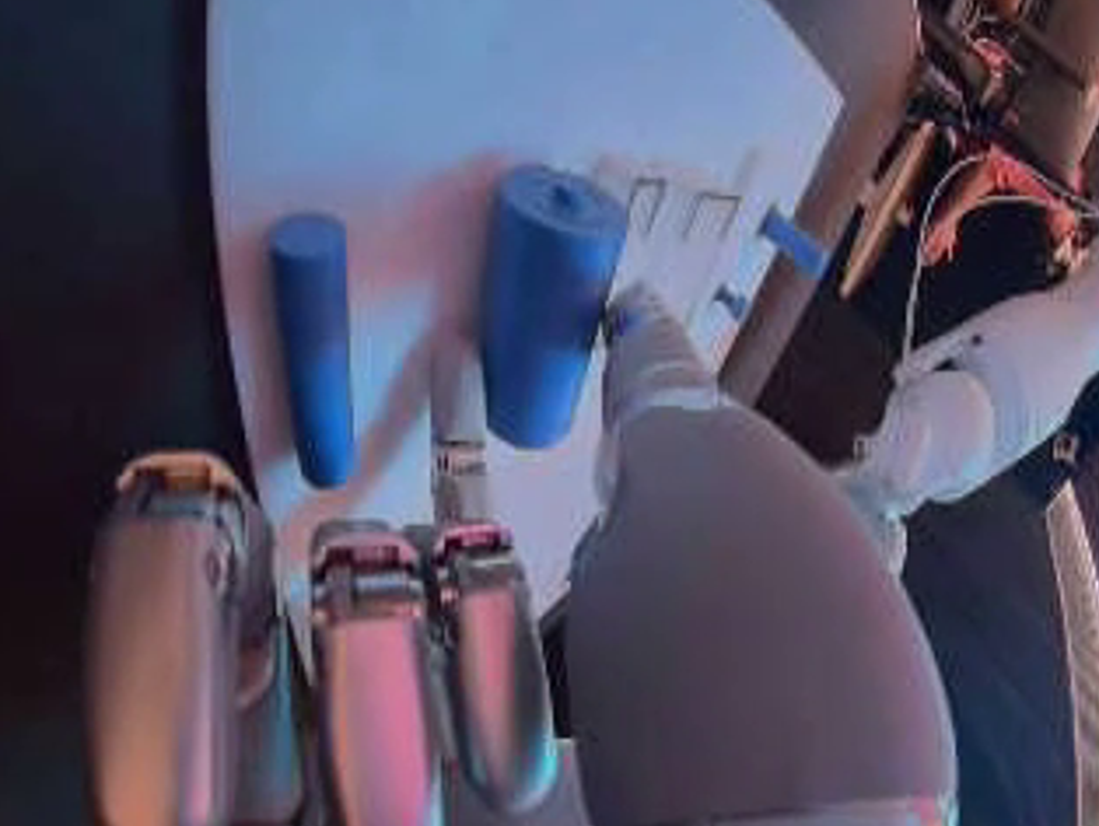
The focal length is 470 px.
(1) Which way should I push the thick blue cylinder seen at (547,302) to get it farther from the thin blue cylinder seen at (316,351): left or right, from the camera's view?
Solution: right
(2) Which side of the thick blue cylinder seen at (547,302) needs a block so the thin blue cylinder seen at (316,351) can't slide sideways into it, left or right, from the camera's view?
Solution: left
